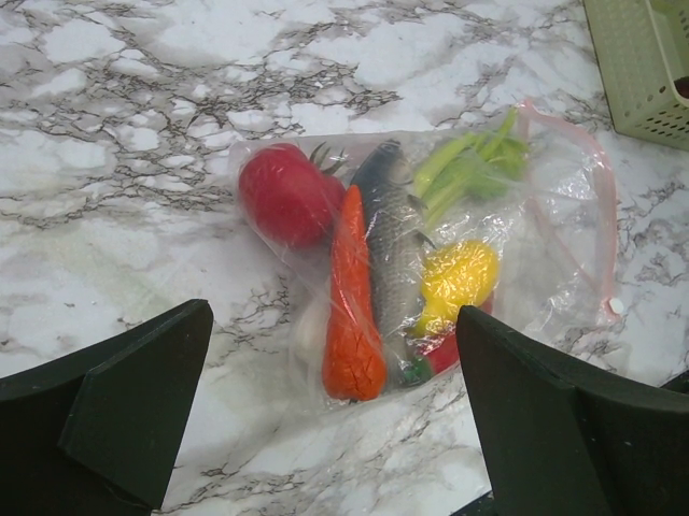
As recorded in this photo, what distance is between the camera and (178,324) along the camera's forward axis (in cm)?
12.0

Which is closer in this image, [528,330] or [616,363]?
[528,330]

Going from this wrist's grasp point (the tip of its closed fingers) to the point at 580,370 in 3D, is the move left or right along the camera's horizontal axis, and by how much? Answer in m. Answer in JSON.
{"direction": "right", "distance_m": 0.056}

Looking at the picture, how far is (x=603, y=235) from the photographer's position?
0.369 m

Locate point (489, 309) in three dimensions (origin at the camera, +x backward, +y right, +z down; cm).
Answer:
(-37.3, 12.6, 4.1)

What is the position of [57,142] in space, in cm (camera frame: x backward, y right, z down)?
(-31.2, -21.7, -9.0)

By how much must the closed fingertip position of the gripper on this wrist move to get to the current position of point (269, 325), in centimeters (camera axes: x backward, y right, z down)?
(-17.8, -5.4, 2.9)

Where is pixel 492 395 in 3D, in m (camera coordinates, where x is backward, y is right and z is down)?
(-0.112, 0.039, 0.035)

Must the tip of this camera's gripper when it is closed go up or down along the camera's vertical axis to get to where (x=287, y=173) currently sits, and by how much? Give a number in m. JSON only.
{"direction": "up", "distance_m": 0.078}

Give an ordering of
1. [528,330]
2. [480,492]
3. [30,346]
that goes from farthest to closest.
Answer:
[528,330], [480,492], [30,346]

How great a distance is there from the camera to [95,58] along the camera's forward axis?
34.1 cm

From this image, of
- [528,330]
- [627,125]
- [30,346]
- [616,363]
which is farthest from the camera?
[627,125]

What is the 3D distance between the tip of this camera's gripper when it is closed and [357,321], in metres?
0.122

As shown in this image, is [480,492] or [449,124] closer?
[480,492]

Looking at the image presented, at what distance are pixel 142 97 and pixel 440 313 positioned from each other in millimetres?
298

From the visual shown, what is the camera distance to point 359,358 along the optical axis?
0.852ft

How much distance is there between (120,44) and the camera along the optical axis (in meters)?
0.352

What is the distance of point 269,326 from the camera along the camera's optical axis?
32.6cm

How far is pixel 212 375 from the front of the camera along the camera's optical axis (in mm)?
302

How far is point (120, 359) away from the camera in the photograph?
0.091 metres

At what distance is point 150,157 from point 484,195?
312 millimetres

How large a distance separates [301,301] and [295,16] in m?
0.296

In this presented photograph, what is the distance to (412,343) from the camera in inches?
11.70

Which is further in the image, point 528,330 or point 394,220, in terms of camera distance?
point 528,330

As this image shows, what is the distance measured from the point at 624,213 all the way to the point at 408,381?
16.20 inches

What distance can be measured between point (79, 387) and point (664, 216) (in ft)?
2.169

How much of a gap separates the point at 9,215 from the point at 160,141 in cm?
11.8
